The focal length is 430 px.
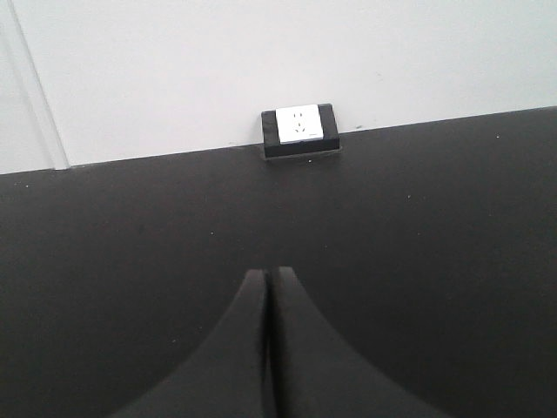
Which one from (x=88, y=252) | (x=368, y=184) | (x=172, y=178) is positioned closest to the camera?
(x=88, y=252)

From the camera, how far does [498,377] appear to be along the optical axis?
1.150 ft

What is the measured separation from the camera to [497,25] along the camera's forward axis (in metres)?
0.808

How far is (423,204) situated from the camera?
60.6 cm

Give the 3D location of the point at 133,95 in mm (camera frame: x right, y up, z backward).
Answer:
(-269, 189, -849)

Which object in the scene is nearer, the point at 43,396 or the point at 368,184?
the point at 43,396

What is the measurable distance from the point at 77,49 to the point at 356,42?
0.529 m

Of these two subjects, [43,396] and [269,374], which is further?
[43,396]

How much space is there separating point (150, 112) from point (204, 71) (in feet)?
0.467

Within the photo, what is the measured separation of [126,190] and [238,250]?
12.15 inches

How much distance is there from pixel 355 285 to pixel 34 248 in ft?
1.522

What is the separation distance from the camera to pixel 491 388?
0.342 m

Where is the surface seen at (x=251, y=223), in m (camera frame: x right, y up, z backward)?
(-0.025, -0.048, -0.614)

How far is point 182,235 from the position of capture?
0.606 metres

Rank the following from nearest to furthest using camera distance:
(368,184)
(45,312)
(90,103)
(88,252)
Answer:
(45,312), (88,252), (368,184), (90,103)

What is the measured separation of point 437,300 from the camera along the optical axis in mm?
436

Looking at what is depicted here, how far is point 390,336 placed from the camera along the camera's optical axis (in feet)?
1.318

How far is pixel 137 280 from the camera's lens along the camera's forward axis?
1.724 ft

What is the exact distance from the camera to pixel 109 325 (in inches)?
18.09

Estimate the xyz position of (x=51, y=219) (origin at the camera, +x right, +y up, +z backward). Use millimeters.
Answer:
(-354, -49, -696)

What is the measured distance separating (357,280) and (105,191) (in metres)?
0.502

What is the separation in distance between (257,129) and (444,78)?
0.389 meters

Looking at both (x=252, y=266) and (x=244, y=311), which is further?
(x=252, y=266)
